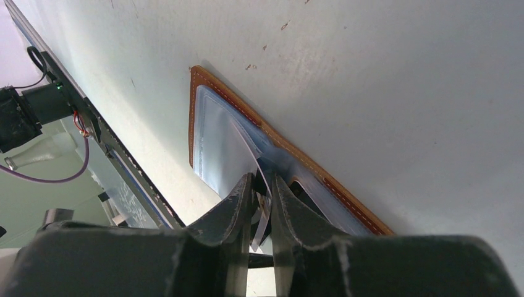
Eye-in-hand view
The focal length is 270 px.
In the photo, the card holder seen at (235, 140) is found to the left of the gripper.
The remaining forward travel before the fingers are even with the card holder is 2.0 cm.
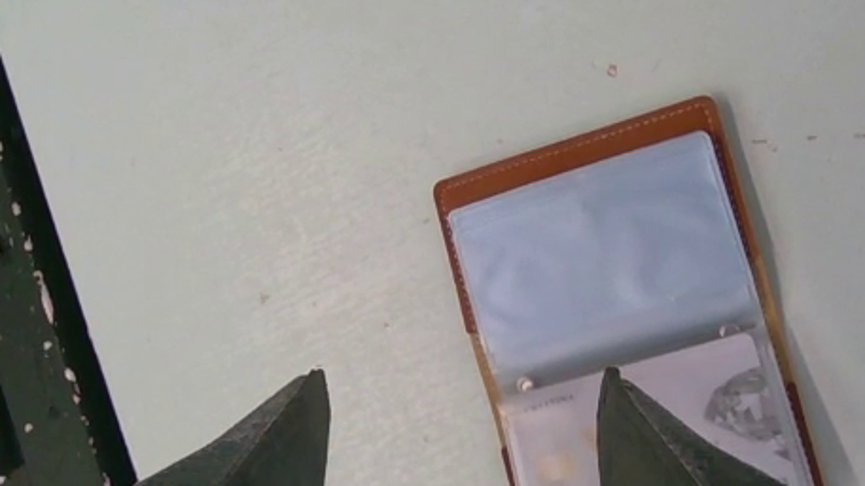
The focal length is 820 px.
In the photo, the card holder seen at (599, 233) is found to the right of the gripper.
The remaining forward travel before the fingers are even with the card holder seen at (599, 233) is 11.3 cm.
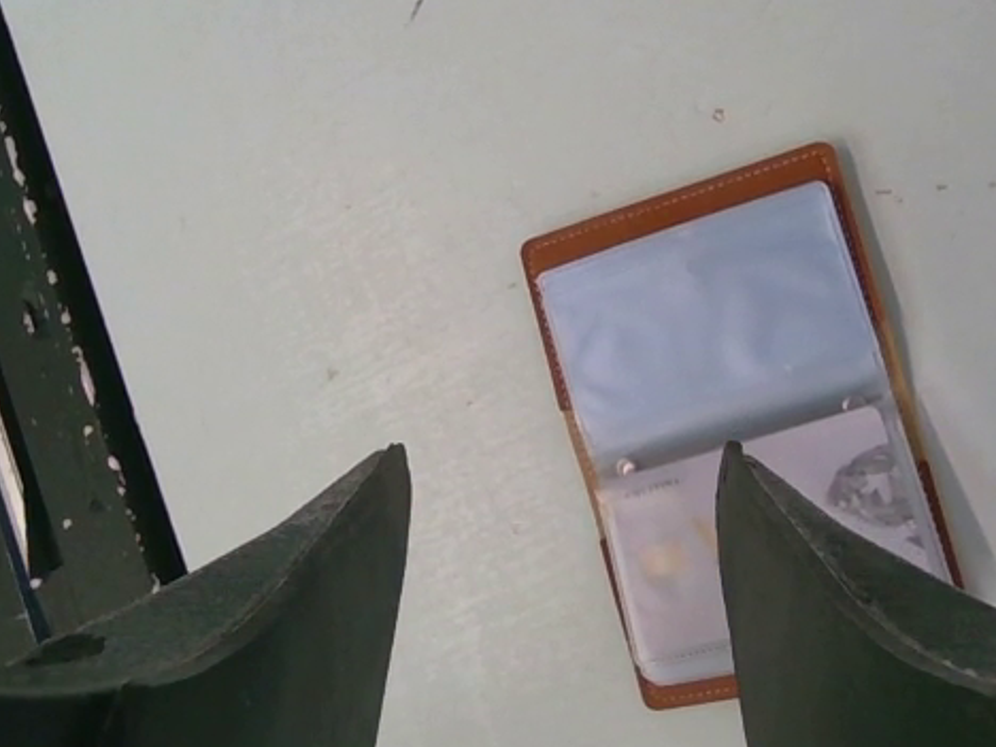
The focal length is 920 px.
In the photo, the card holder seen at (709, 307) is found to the right of the gripper.
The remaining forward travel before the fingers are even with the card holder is 11.0 cm.
